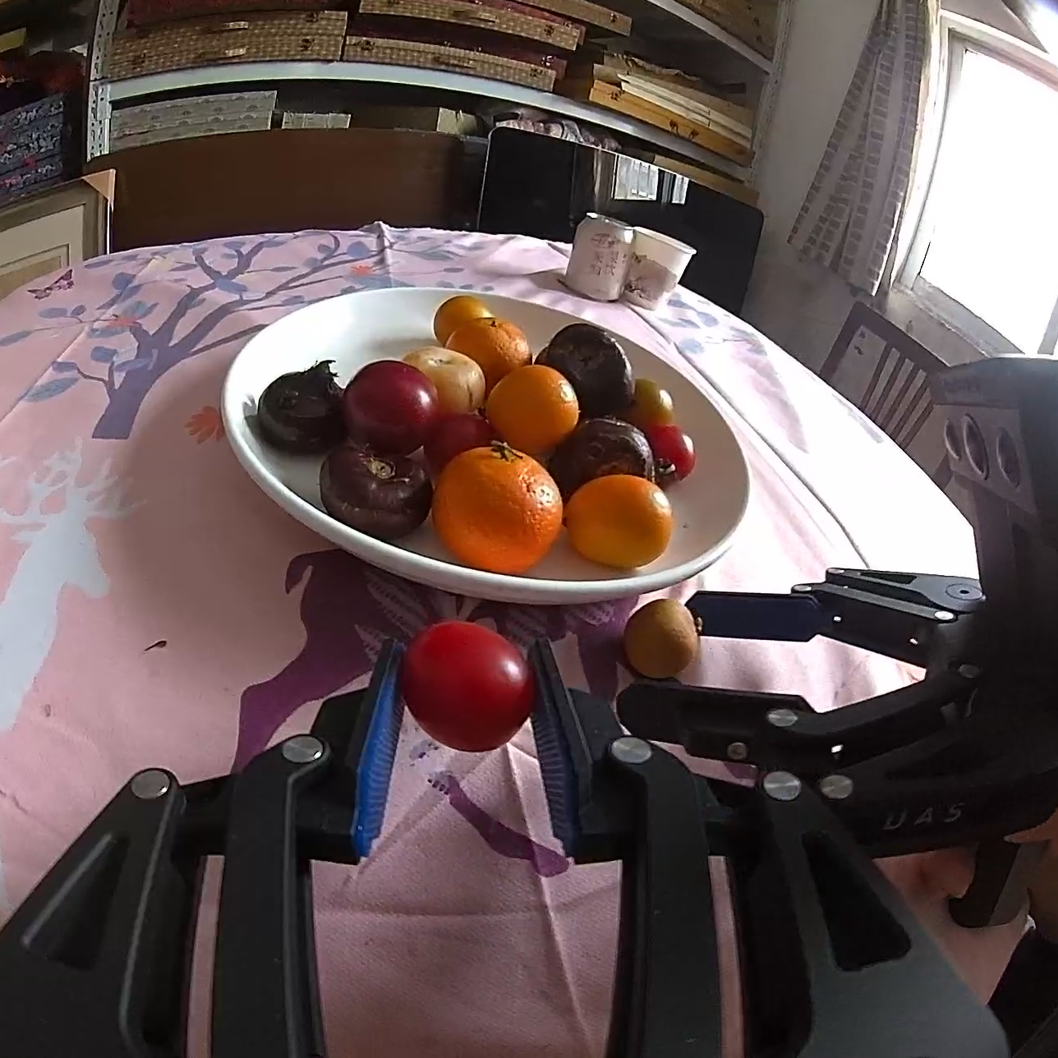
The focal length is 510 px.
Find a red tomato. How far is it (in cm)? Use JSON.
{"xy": [464, 681], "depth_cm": 10.3}
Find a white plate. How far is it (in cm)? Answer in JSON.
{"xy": [369, 325], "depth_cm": 29.0}
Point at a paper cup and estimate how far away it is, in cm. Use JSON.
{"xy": [660, 259], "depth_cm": 45.9}
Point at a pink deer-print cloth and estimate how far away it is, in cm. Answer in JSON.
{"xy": [62, 596], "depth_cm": 14.5}
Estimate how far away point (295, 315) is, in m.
0.25
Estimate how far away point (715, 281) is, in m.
1.30
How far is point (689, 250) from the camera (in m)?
0.45
